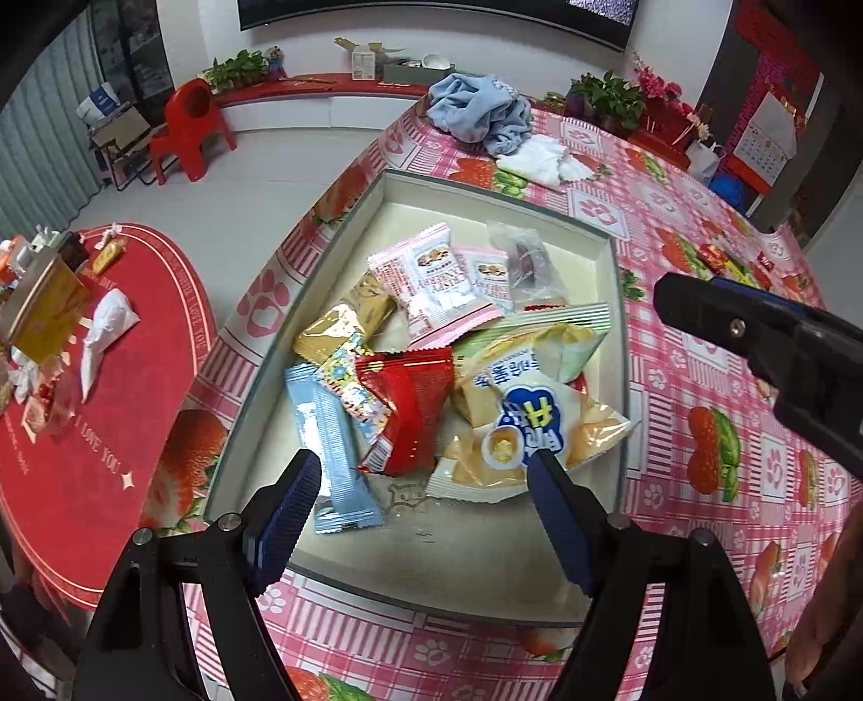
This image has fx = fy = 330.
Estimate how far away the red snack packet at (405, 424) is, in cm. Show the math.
Real size ≈ 5.5 cm
Opposite edges: (404, 352), (407, 471)
Apparent size = sqrt((407 - 404)^2 + (471 - 352)^2) = 119 px
Distance = focal length * real size / apparent size = 330 * 5.5 / 119 = 15.3 cm
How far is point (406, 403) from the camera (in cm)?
13.9
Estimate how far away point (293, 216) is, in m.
1.071
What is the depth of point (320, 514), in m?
0.154
